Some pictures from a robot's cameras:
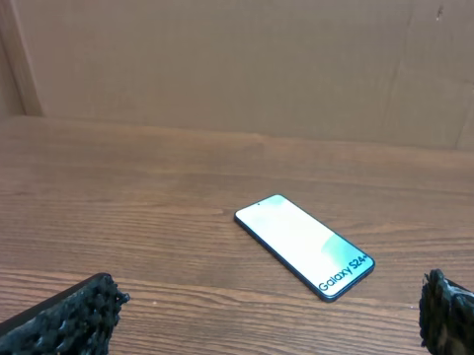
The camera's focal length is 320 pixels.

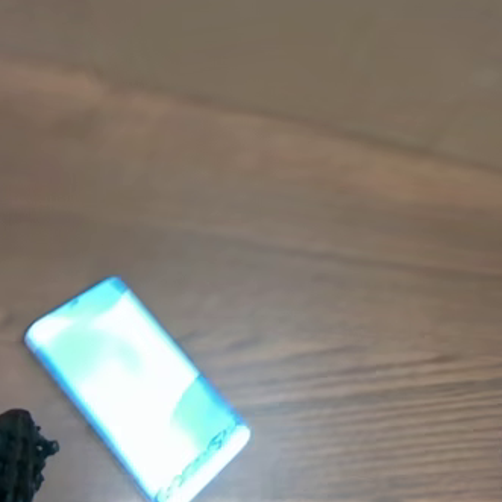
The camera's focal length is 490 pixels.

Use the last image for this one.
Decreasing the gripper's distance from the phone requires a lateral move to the left.
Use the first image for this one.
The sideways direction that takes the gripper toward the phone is right.
